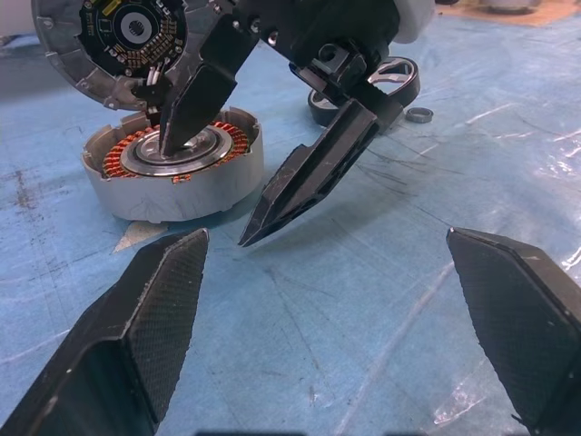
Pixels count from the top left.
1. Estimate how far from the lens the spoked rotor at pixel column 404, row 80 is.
The depth is 24.4 centimetres.
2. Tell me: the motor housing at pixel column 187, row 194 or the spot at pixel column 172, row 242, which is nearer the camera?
Closer: the spot at pixel column 172, row 242
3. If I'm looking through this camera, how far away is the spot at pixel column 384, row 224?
About 17.5 centimetres from the camera.
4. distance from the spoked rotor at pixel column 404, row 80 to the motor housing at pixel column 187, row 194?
Roughly 17.1 centimetres in a straight line.
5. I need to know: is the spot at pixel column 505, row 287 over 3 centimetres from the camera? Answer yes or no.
Yes.
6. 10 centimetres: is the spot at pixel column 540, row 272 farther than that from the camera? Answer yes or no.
No.
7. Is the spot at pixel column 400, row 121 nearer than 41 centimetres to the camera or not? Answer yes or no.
Yes.
